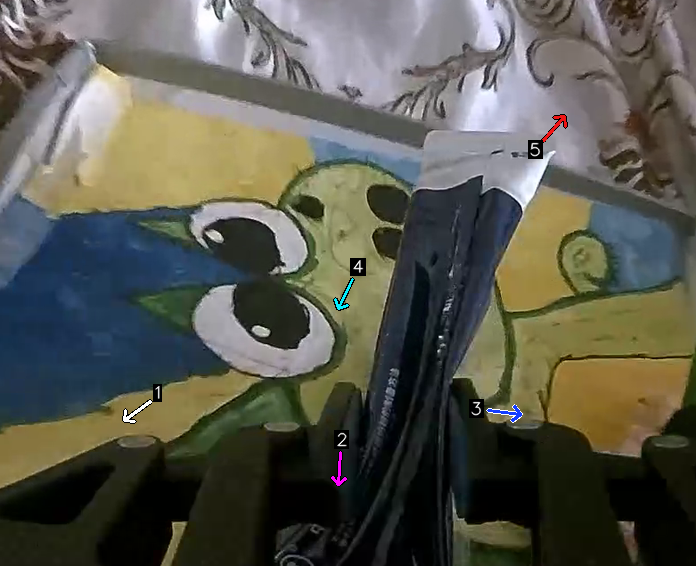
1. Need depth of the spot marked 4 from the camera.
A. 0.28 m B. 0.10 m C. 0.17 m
A. 0.28 m
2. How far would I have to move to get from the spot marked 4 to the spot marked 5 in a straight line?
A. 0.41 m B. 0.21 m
B. 0.21 m
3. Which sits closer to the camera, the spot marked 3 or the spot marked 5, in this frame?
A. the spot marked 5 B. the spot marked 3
B. the spot marked 3
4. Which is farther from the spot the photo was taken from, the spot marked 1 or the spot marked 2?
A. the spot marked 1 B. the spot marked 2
A. the spot marked 1
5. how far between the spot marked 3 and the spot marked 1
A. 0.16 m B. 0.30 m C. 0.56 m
A. 0.16 m
